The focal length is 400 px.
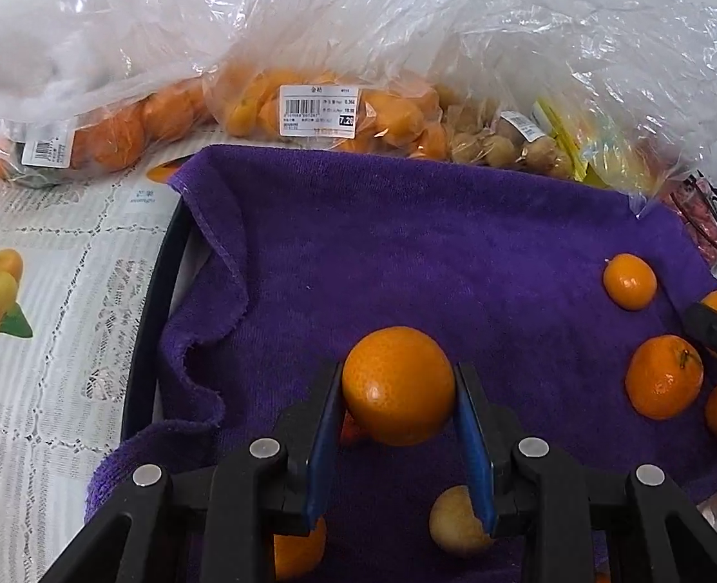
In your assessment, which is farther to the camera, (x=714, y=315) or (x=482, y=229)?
(x=482, y=229)

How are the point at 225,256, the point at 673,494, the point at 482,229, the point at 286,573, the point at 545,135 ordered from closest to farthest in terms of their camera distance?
the point at 673,494 → the point at 286,573 → the point at 225,256 → the point at 482,229 → the point at 545,135

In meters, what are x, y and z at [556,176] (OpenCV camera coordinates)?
(0.155, -0.090, 0.275)

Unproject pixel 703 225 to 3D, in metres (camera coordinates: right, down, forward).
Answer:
(0.315, -0.057, 0.258)

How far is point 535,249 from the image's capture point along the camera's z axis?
0.748 feet

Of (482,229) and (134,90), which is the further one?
(482,229)

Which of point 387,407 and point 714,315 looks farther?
point 714,315

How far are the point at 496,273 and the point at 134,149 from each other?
243mm

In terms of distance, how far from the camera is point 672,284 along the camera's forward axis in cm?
21.6

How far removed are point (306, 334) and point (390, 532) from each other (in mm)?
88

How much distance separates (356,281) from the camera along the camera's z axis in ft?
0.63

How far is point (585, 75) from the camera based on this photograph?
190mm

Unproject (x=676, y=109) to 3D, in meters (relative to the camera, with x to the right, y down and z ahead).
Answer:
(0.170, -0.097, 0.145)

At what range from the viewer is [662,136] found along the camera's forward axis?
170 millimetres

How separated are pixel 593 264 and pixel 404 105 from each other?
0.17 meters

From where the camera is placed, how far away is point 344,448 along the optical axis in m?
0.14

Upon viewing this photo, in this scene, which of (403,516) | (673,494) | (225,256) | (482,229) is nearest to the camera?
(673,494)

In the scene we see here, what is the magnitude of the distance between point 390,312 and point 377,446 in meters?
0.06

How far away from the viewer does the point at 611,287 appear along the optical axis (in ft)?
0.67

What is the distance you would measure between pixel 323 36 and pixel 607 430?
0.26 metres

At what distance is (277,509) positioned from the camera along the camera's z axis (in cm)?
6.6

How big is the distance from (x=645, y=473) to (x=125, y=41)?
0.24m

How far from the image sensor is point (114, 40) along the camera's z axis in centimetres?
13.1
